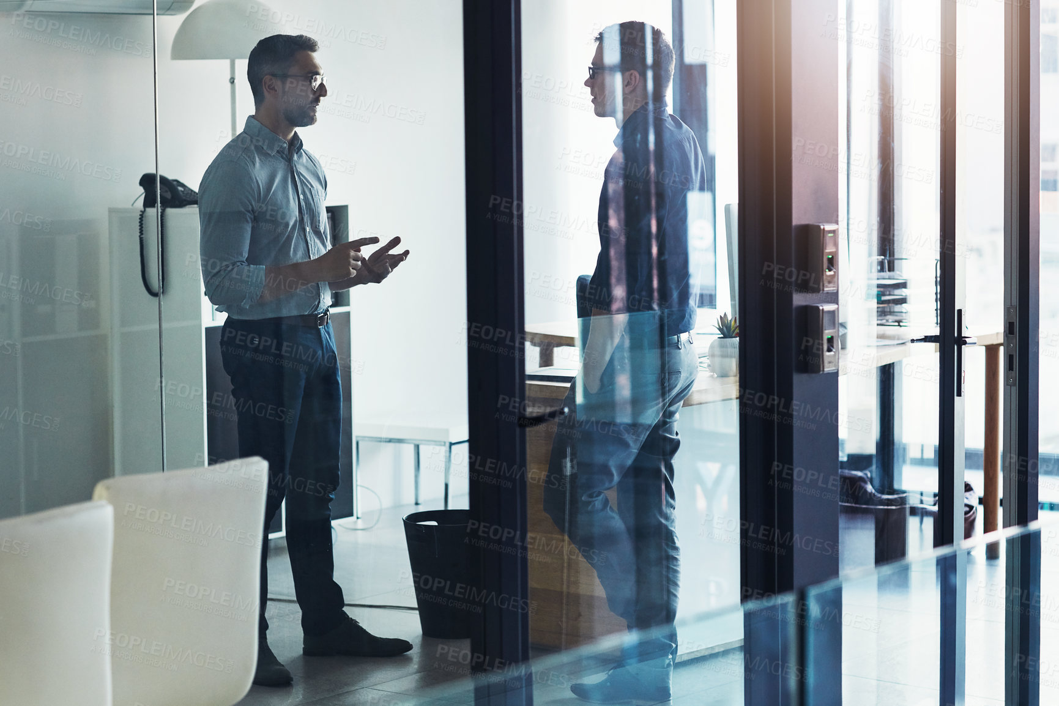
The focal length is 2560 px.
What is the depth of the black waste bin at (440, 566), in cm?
775.5
